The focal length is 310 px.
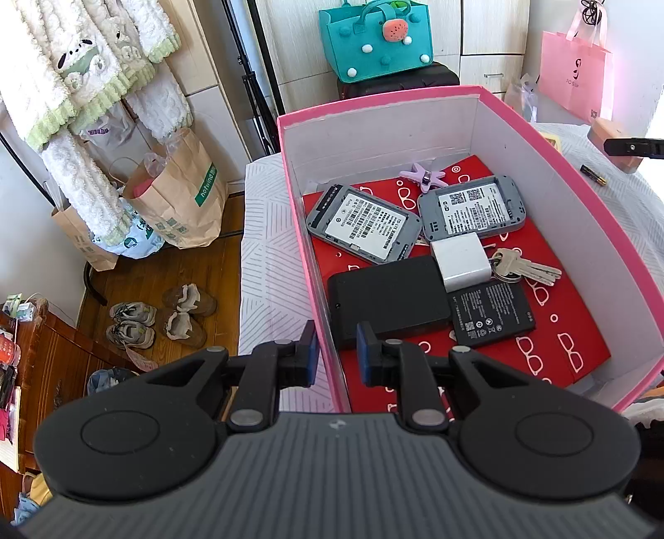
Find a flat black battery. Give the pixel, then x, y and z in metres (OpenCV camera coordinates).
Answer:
(492,313), at (0.122, 0.043, 0.215)

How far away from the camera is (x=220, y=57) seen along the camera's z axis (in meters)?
0.927

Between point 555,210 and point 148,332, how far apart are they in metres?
1.210

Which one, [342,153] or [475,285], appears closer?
[475,285]

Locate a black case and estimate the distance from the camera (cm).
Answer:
(386,299), 23.4 cm

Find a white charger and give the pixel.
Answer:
(461, 261)

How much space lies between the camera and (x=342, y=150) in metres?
0.292

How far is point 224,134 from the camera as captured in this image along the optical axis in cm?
110.3

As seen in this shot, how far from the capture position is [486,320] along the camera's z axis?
214 mm

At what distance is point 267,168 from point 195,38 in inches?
31.93

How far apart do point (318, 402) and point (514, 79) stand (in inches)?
57.14

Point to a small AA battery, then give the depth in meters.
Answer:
[594, 174], 0.306 meters

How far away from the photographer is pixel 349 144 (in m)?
0.288

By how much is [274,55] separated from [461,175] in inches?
31.82

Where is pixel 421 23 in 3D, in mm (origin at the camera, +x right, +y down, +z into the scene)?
(245, -653, 660)

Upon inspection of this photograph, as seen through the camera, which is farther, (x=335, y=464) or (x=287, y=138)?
(x=287, y=138)

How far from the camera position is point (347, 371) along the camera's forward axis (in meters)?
0.214

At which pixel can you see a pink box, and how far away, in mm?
(374, 102), 258 mm

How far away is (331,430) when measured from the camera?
0.181 ft

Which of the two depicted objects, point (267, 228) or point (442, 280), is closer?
point (442, 280)

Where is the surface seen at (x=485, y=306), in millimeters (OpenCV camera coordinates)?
(118, 38, 221)

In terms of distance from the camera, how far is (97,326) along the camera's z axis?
1055 mm

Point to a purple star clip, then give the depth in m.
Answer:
[423, 174], 0.307 m
